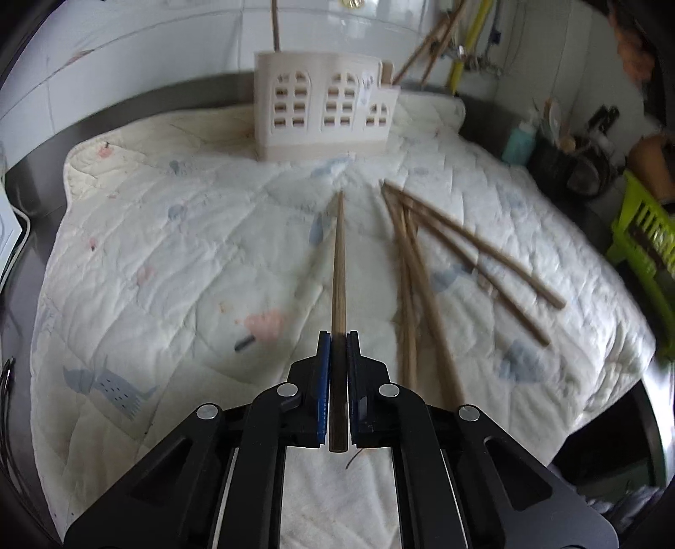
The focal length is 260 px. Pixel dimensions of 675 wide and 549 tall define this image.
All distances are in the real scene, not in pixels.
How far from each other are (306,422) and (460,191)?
33.8 centimetres

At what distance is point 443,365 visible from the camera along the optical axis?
149 mm

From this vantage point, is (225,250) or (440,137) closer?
(225,250)

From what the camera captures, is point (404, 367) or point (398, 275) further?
point (398, 275)

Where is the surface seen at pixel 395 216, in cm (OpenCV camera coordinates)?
(5.3, -5.4, 24.3)

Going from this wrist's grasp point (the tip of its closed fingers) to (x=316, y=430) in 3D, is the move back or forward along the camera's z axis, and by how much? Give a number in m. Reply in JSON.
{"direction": "back", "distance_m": 0.066}

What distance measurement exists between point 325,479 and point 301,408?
0.07 metres

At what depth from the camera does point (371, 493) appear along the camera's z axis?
0.10 meters

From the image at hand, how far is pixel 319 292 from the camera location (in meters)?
0.18

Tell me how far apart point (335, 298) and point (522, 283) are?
0.634ft

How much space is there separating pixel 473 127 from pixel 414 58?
0.42m

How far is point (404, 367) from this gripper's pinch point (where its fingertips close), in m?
0.05

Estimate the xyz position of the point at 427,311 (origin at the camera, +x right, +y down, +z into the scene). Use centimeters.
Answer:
(6.2, 2.7, 17.6)

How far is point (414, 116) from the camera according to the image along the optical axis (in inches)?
17.23

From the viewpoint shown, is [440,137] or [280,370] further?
[440,137]

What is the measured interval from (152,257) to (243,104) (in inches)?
10.78

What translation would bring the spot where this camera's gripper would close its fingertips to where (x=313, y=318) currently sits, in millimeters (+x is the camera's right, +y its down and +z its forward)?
(-16, -6, 32)

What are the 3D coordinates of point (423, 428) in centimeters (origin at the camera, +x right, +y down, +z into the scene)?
(2.2, 4.1, 5.8)

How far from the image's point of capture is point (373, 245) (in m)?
0.22

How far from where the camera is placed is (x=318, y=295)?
17.5 centimetres

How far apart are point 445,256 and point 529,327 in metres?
0.10

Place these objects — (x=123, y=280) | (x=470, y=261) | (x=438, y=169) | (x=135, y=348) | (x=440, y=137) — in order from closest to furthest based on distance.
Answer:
1. (x=135, y=348)
2. (x=123, y=280)
3. (x=470, y=261)
4. (x=438, y=169)
5. (x=440, y=137)

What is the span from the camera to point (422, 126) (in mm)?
463

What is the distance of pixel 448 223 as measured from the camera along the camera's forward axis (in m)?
0.25

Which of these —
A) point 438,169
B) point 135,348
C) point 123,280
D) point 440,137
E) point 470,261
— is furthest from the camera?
point 440,137

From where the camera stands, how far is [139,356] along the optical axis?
0.12m

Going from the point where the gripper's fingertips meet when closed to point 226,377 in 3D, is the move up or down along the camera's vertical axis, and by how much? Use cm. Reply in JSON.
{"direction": "down", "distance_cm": 2.4}
